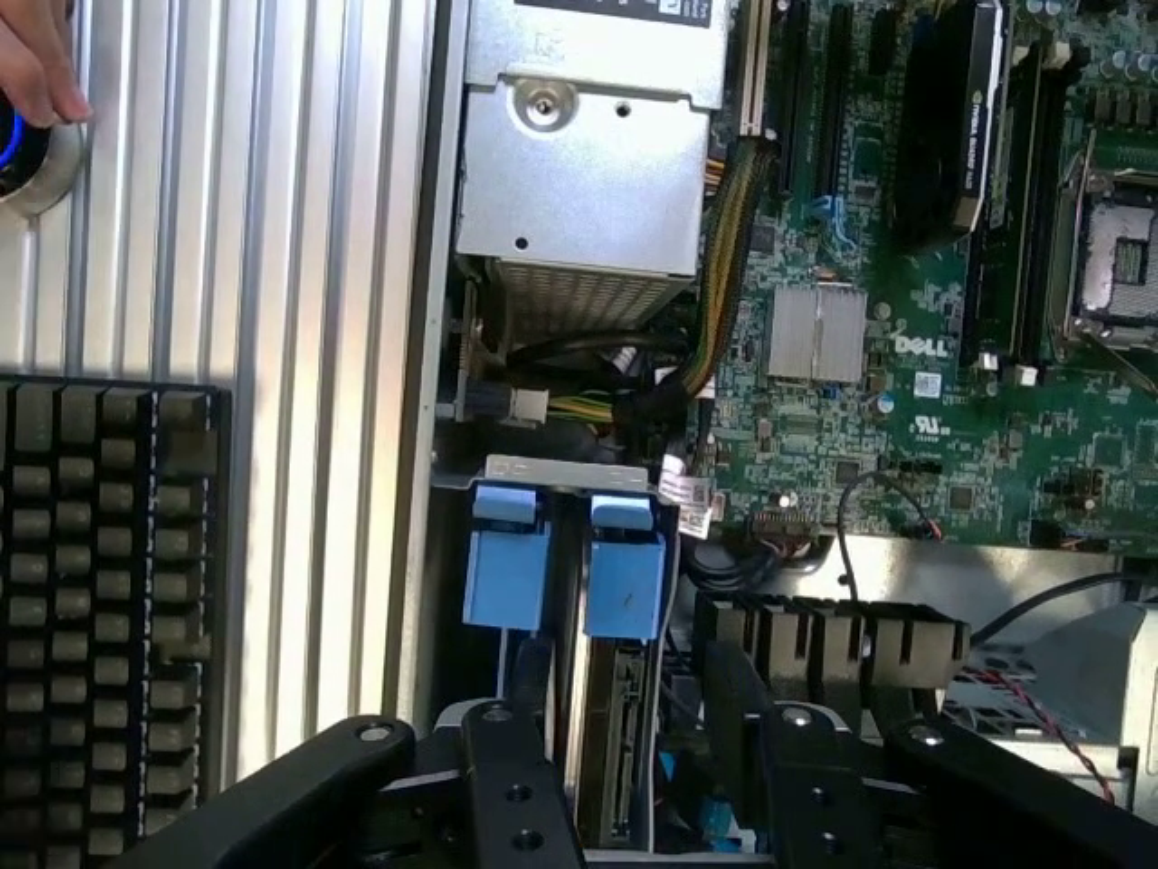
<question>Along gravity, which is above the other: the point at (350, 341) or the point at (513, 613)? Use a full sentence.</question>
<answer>Of the point at (350, 341) and the point at (513, 613), the point at (513, 613) is higher.</answer>
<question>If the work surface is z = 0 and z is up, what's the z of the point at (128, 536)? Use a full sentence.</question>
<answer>Relative to the work surface, the height of the point at (128, 536) is 1.6 inches.</answer>
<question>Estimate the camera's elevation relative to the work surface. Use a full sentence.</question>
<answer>The lens's height over the work surface is 13.9 inches.</answer>
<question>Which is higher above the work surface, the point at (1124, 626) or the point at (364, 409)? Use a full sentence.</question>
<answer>Of the point at (1124, 626) and the point at (364, 409), the point at (1124, 626) is higher.</answer>
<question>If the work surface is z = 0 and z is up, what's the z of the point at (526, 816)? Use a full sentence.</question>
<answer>Measured up from the work surface, the point at (526, 816) is at 10.8 inches.</answer>
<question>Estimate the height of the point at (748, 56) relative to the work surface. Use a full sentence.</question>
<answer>Relative to the work surface, the height of the point at (748, 56) is 1.2 inches.</answer>
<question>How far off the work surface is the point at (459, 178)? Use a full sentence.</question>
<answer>Measured up from the work surface, the point at (459, 178) is at 6.6 inches.</answer>
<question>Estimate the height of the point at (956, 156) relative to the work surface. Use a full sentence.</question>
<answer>The point at (956, 156) is 3.2 inches above the work surface.</answer>
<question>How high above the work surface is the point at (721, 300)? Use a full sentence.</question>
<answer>Relative to the work surface, the height of the point at (721, 300) is 3.8 inches.</answer>
